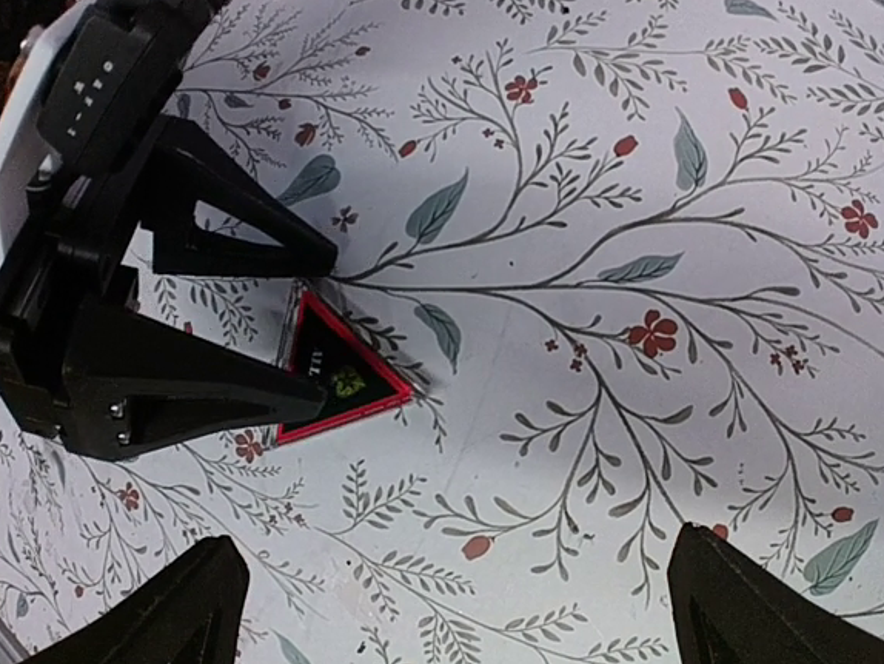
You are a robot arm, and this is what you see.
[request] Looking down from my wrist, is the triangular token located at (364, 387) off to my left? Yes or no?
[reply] yes
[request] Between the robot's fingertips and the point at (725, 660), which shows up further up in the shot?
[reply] the robot's fingertips
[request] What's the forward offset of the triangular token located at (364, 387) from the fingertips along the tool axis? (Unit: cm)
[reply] approx. 9.4 cm
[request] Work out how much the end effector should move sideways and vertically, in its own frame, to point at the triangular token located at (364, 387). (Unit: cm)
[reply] left: 3.1 cm; down: 2.1 cm
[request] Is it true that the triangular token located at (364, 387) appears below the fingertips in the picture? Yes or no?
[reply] no
